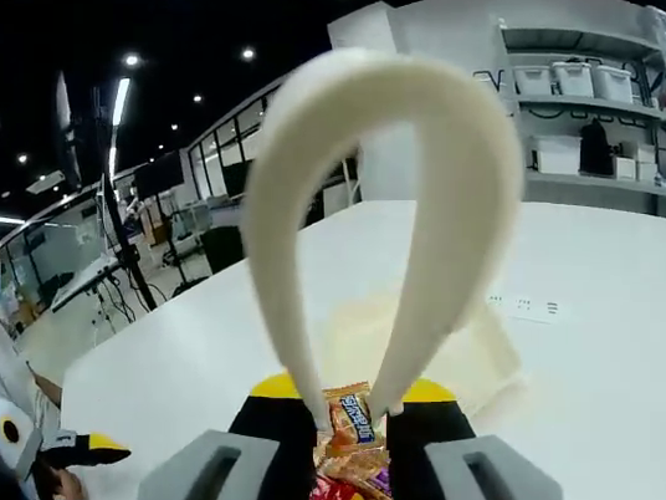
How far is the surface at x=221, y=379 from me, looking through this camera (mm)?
281 millimeters

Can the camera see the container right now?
Yes

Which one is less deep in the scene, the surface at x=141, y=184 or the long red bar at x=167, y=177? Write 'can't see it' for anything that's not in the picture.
can't see it

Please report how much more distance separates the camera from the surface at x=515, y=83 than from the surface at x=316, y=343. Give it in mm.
872 millimeters

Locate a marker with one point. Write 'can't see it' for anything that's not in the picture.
can't see it

